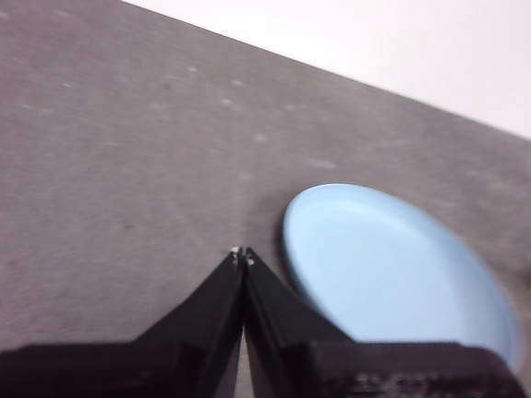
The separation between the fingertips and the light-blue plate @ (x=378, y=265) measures 26.9 centimeters.
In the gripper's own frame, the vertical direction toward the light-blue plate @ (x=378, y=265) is down.
